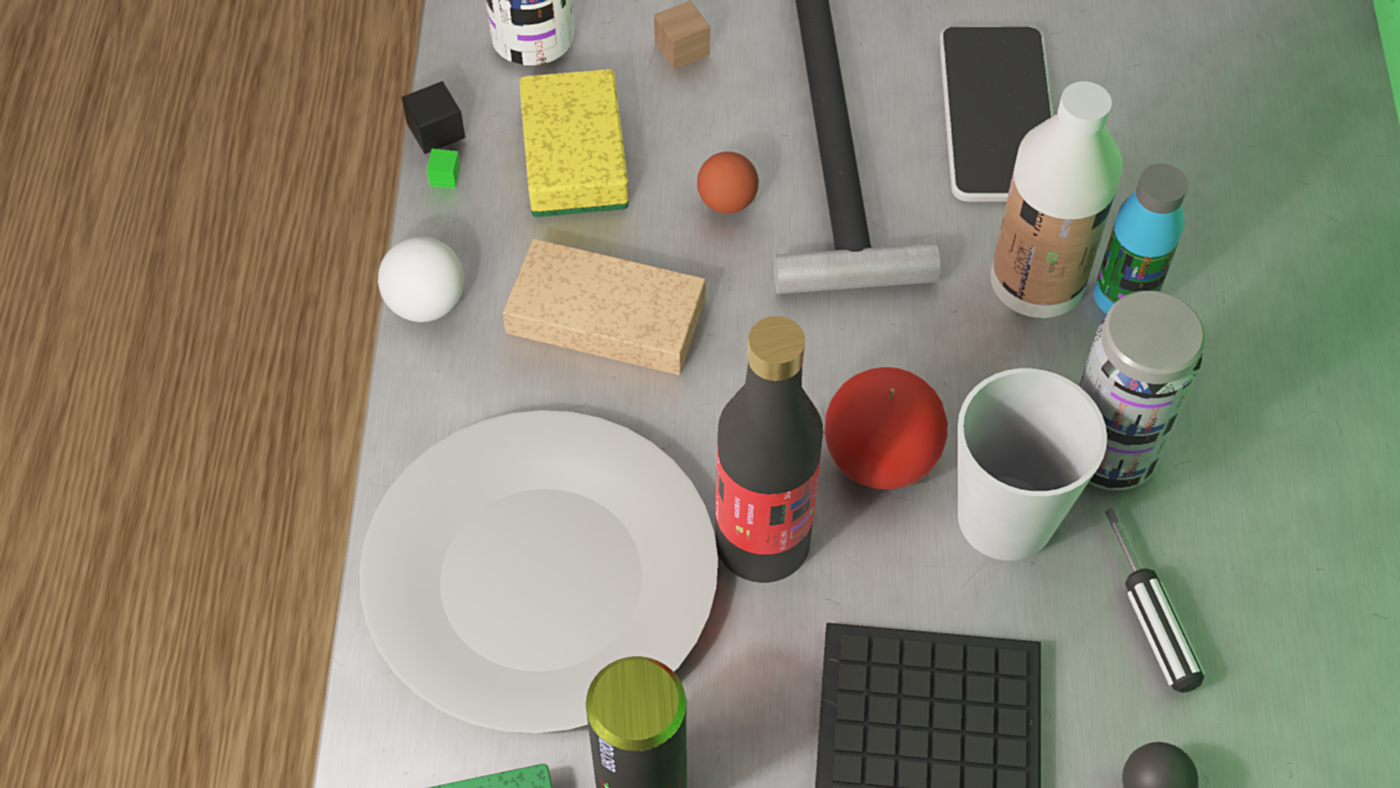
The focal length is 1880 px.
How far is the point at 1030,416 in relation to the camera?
3.782 ft

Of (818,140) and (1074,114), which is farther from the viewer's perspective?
(818,140)

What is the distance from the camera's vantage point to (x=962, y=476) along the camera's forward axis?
1123mm

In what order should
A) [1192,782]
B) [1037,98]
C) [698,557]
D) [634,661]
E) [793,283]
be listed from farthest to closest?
[1037,98] > [793,283] > [698,557] > [1192,782] > [634,661]

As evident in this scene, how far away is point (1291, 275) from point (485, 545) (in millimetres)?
581

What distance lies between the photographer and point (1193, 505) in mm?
1198

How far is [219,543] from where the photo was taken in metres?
2.053

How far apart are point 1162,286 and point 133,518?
124.1 cm

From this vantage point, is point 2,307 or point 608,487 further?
point 2,307

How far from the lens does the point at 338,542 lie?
205.4 cm

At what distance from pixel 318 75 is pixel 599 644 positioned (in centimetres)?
144.4

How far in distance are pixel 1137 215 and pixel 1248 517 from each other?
0.671 ft

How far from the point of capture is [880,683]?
1115 mm

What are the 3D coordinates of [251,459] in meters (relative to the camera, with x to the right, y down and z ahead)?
(-0.504, 0.074, 2.108)

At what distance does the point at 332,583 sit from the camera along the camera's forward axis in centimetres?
202.8

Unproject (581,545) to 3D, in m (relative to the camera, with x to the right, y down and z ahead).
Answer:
(-0.074, 0.095, 1.177)

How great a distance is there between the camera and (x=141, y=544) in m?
2.052

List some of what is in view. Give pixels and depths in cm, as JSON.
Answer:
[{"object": "screwdriver", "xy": [1159, 620], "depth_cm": 113.4}, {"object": "phone", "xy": [991, 103], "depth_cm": 136.0}]
